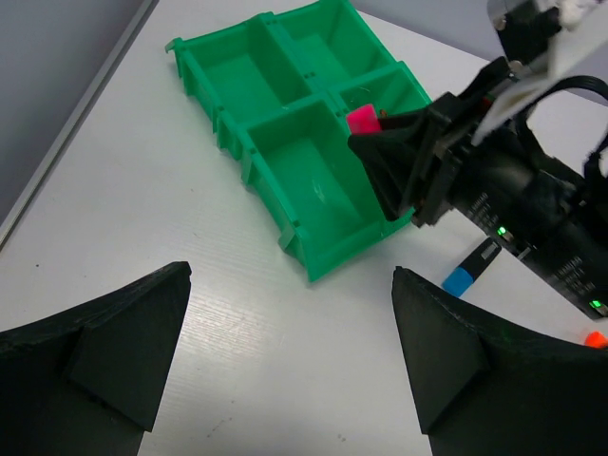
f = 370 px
A string stretched from the surface at (495,191) to the surface at (435,217) would measure 1.7 inches.
The surface at (271,196) sits 16.2 inches from the camera.
The surface at (495,191) lies at roughly 8.5 inches from the camera.
Measured from the camera, the closer of the surface at (435,217) and the surface at (460,267) is the surface at (435,217).
